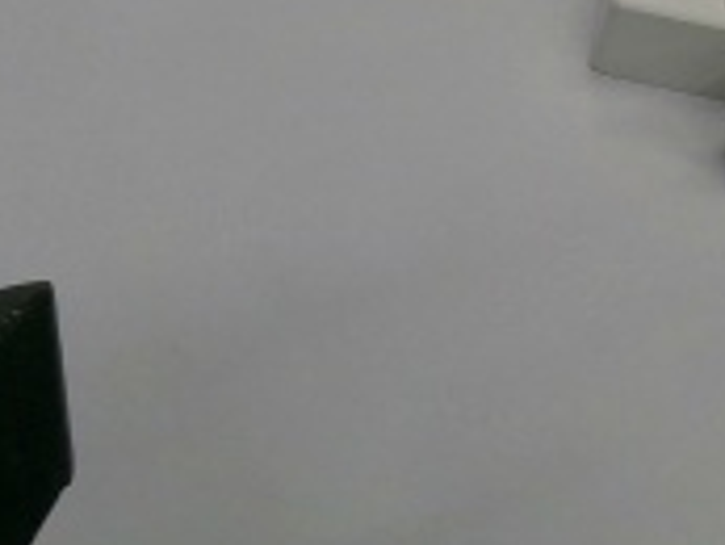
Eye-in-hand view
camera depth of the spot at pixel 152,345: 19.6 centimeters.
the spot at pixel 165,417 camera range: 18.4 centimeters.
camera depth of the spot at pixel 123,253: 21.4 centimeters.
the spot at pixel 559,249 z distance from camera: 22.8 centimeters.
the spot at pixel 605,538 compared to the spot at pixel 383,144, nearer: The spot at pixel 605,538.
the spot at pixel 668,23 range from camera: 26.8 centimeters.
